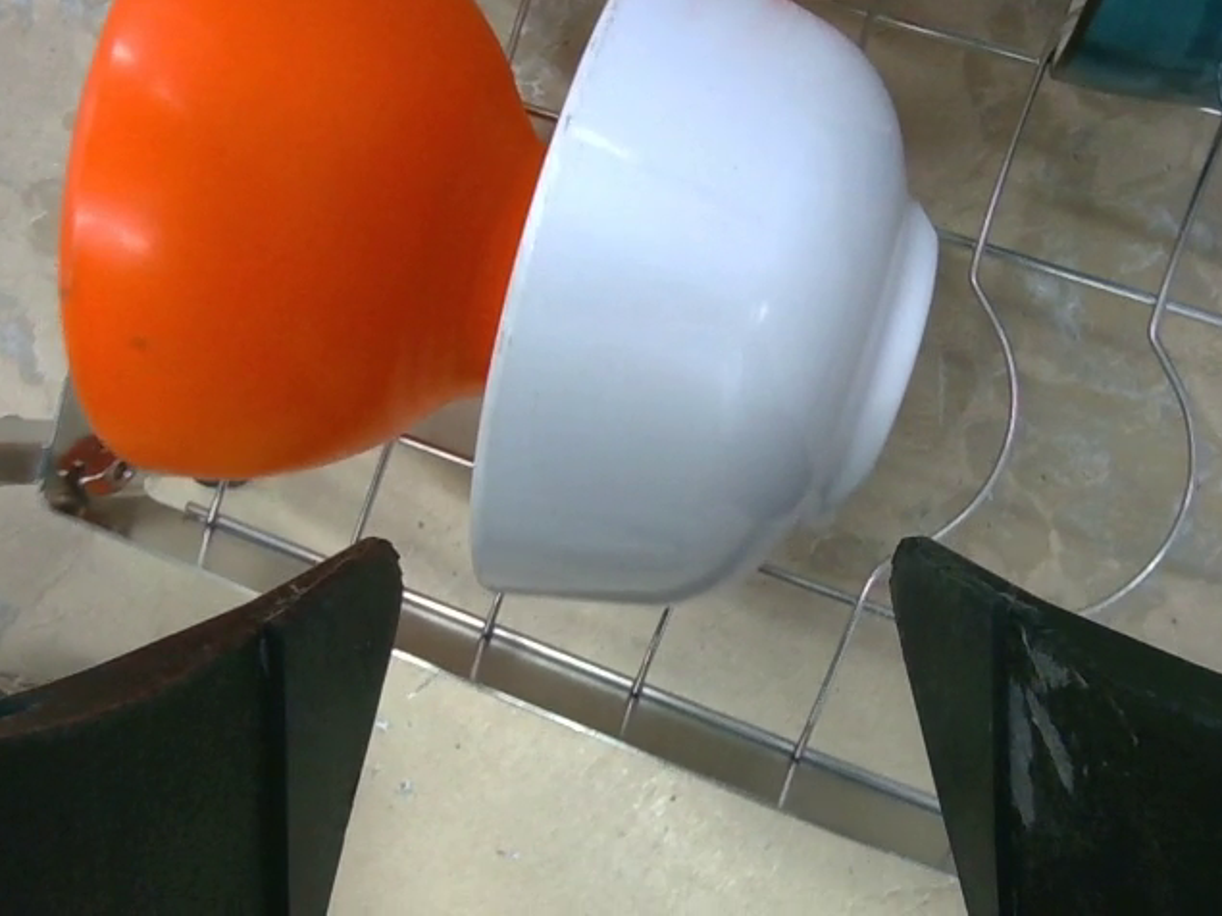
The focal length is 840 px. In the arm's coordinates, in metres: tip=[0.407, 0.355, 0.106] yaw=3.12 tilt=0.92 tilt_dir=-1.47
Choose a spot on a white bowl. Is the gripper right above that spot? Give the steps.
White bowl: at (720, 289)
Going straight down, the gripper lands at: (645, 553)
Gap right in the image ~ 0.018 m
Gap up in the image ~ 0.037 m
Image right, in the arm's axes = (cos(yaw), sin(yaw)) = (cos(3.12), sin(3.12)) = (-1.000, 0.022)
Image up, in the arm's axes = (-sin(yaw), cos(yaw)) = (-0.022, -1.000)
Move = gap right * image right + gap up * image up = 0.018 * (-1.000, 0.022) + 0.037 * (-0.022, -1.000) = (-0.019, -0.037) m
New position = tip + move = (0.407, 0.355) + (-0.019, -0.037) = (0.388, 0.318) m
Length of the move = sqrt((-0.019)**2 + (-0.037)**2) = 0.042 m
Lined up (within 0.02 m)? 0.042 >= 0.02, so no
